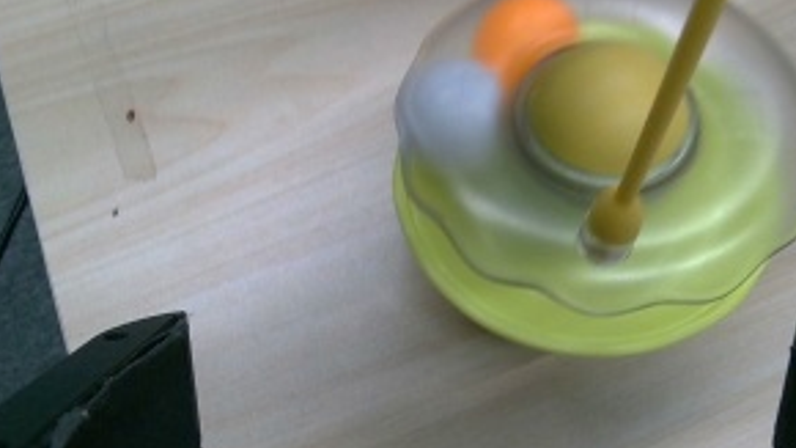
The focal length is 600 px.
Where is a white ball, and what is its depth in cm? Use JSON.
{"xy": [448, 94], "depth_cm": 12.6}
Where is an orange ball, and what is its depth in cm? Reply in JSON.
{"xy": [531, 26], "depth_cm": 13.1}
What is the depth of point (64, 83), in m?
0.185
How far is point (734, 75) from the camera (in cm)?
12.1
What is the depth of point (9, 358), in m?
0.781
